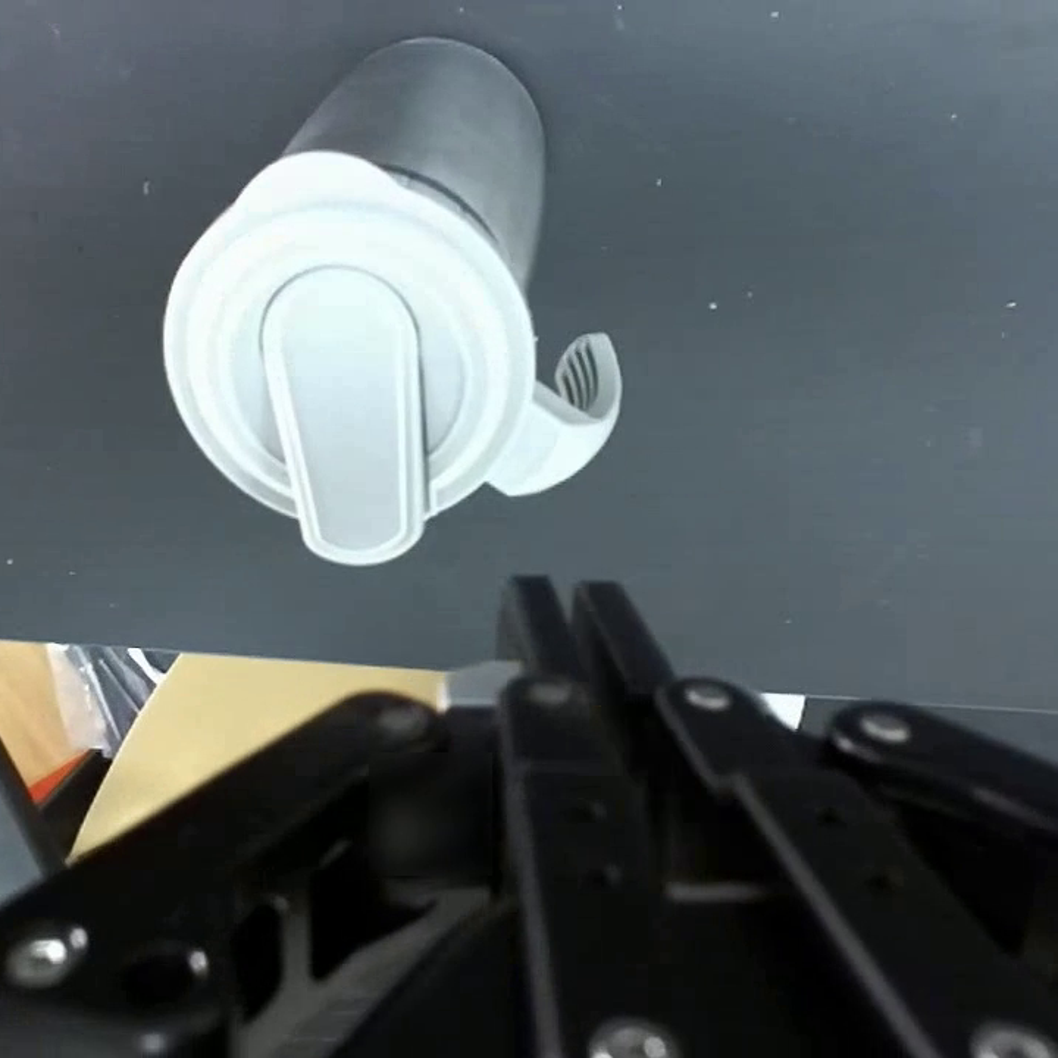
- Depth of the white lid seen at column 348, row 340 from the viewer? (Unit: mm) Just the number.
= 243
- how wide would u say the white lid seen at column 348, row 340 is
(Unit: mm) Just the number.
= 87
